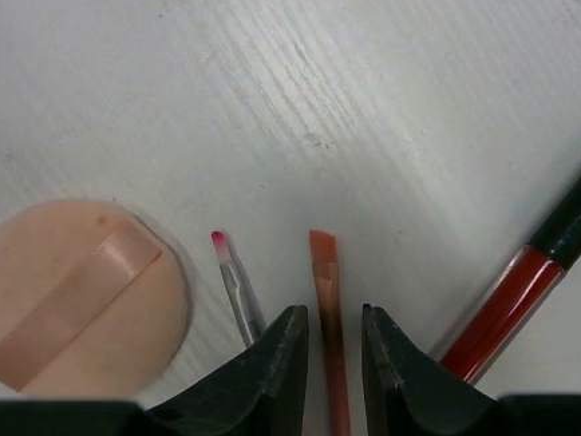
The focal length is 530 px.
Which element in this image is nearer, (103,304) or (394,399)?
(394,399)

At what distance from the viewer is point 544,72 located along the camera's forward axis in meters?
0.14

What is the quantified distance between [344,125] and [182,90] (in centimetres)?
4.5

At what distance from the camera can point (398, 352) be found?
0.331ft

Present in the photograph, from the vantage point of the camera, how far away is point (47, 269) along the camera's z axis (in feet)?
0.46

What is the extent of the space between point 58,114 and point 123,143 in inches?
0.76

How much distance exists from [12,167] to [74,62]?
0.03 meters

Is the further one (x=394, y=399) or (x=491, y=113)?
(x=491, y=113)

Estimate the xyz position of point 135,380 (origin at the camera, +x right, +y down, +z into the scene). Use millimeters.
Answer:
(-42, 45, 146)

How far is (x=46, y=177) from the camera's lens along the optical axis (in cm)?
15.0

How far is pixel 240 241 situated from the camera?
149 millimetres

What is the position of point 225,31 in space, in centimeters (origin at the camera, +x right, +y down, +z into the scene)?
(-1.7, -5.0, 14.6)

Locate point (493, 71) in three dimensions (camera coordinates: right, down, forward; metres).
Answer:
(0.056, -0.040, 0.143)

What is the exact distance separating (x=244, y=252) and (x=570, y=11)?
0.11 meters

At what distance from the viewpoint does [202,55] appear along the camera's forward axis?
14.7 cm

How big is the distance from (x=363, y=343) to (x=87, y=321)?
0.07 m

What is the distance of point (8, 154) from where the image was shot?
0.15 metres

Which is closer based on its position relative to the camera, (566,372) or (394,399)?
(394,399)

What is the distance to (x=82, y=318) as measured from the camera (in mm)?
141

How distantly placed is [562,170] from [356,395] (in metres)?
0.09

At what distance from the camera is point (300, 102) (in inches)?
5.75
